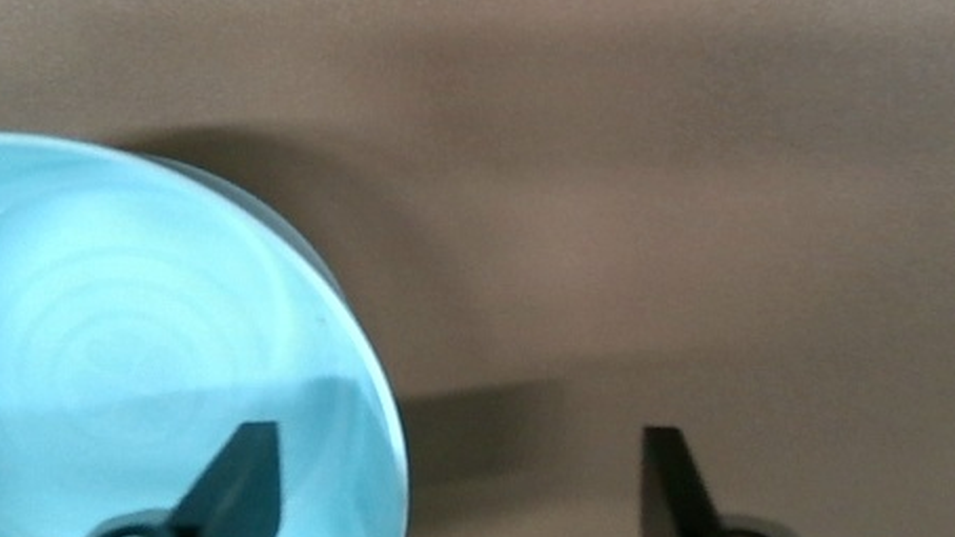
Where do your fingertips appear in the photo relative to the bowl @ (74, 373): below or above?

Below

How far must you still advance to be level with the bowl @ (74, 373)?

0.5 cm

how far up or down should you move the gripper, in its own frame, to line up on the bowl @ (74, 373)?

Up by 1.6 cm

